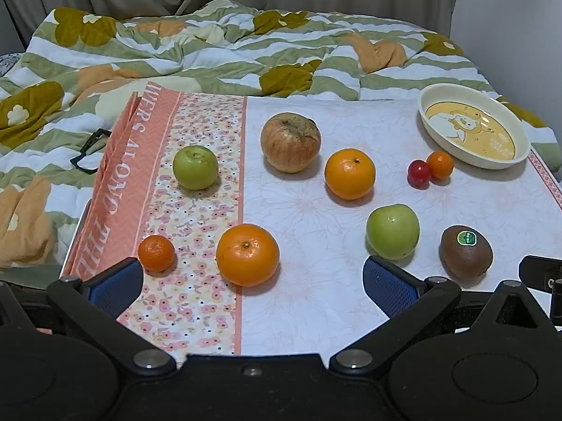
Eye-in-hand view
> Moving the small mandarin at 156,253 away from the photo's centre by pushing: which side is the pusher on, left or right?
Right
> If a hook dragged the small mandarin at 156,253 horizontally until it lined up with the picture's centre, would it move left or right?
Right
